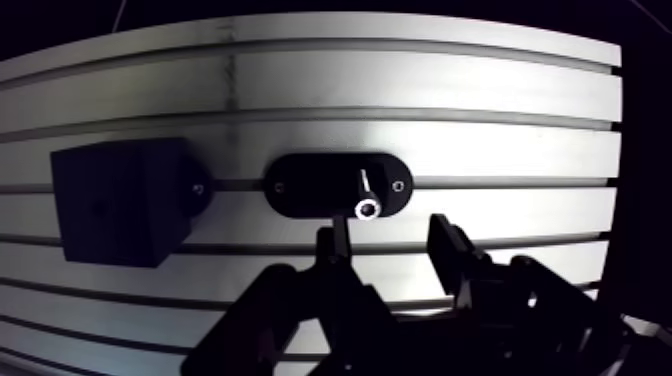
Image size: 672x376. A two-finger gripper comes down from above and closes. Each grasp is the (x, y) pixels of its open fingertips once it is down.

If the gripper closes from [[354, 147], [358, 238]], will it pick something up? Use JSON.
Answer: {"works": true}

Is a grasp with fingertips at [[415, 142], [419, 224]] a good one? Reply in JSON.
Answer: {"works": false, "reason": "slips"}

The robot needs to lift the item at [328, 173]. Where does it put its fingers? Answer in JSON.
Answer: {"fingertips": [[335, 233], [365, 143]]}

